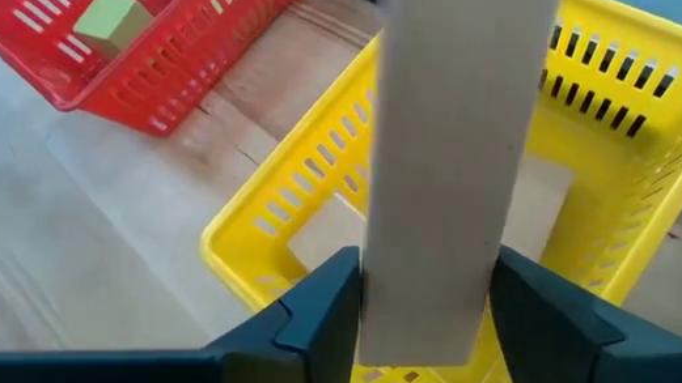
<question>If I'm looking through this camera, how far away is the green block in cm?</question>
<answer>roughly 22.9cm</answer>
<question>Sideways adjustment for the green block in cm?</question>
<answer>left: 15.8cm</answer>
